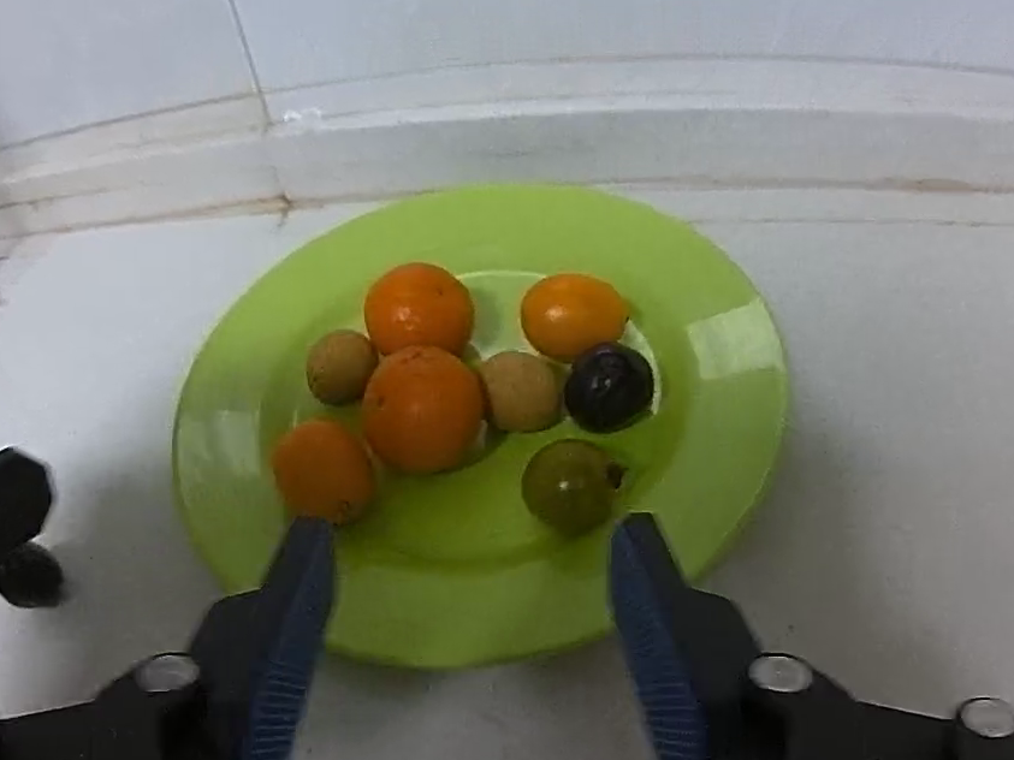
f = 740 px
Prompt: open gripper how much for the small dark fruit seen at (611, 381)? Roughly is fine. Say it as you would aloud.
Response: three centimetres

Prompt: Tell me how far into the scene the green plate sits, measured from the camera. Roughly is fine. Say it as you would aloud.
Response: twenty-one centimetres

